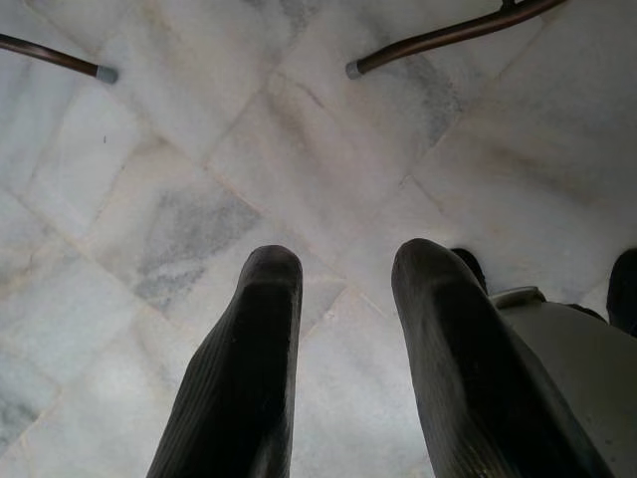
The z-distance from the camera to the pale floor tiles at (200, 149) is 70.0 cm.
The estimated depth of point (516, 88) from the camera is 62.7 cm.
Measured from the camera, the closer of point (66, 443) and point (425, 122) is point (425, 122).
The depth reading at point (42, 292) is 75.6 cm.
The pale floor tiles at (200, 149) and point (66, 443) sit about 60.9 cm from each other.
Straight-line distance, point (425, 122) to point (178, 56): 44.1 cm.
